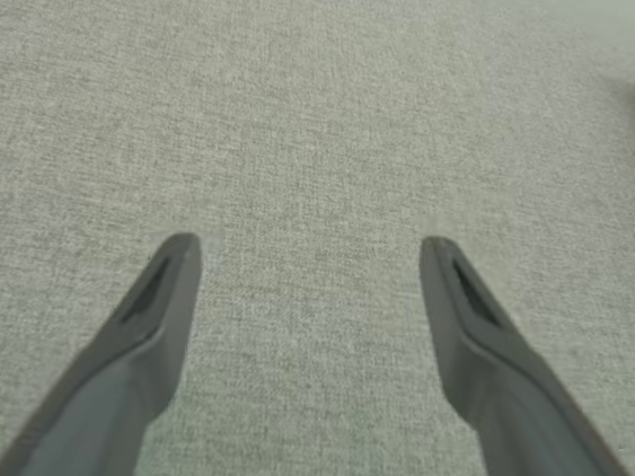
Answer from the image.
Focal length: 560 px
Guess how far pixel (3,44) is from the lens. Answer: 18.0 centimeters.
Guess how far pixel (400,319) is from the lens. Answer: 16.8 centimeters.
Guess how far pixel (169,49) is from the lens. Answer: 20.5 centimeters.
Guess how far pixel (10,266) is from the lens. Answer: 13.9 centimeters.
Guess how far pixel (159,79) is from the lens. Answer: 19.4 centimeters.
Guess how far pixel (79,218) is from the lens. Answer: 15.2 centimeters.
